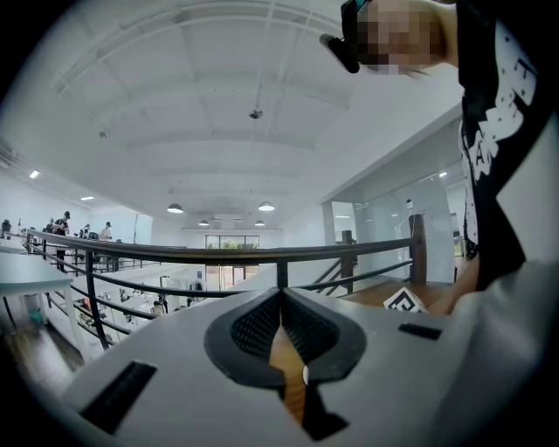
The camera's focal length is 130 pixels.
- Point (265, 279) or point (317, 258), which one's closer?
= point (317, 258)
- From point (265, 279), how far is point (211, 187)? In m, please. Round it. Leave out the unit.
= 4.8
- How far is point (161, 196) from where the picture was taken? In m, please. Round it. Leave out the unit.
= 4.4
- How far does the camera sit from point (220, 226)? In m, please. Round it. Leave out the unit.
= 6.6
